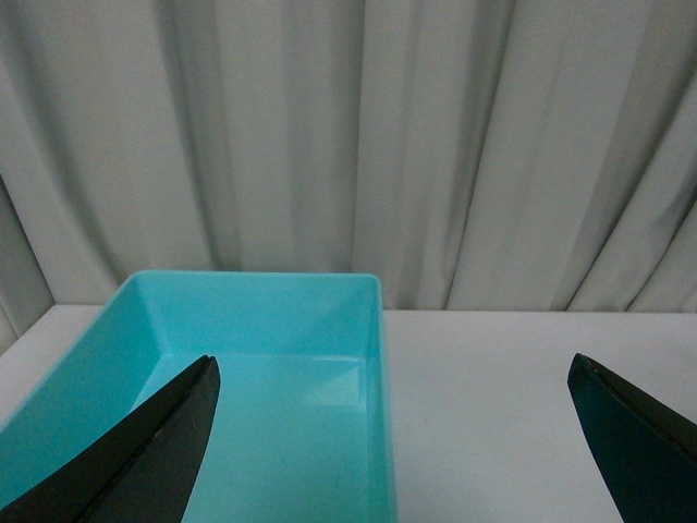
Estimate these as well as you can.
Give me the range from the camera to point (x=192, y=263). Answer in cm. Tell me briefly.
Seen from the camera, point (x=192, y=263) lies at a depth of 49.7 cm.
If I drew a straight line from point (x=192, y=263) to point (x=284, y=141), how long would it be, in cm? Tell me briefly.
The estimated distance from point (x=284, y=141) to point (x=192, y=263) is 18.3 cm.
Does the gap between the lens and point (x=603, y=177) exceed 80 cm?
no
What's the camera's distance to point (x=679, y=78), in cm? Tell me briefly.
Measured from the camera, point (x=679, y=78) is 39.6 cm away.
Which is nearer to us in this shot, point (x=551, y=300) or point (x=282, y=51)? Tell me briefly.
Of point (x=551, y=300) and point (x=282, y=51), nearest the camera position is point (x=282, y=51).
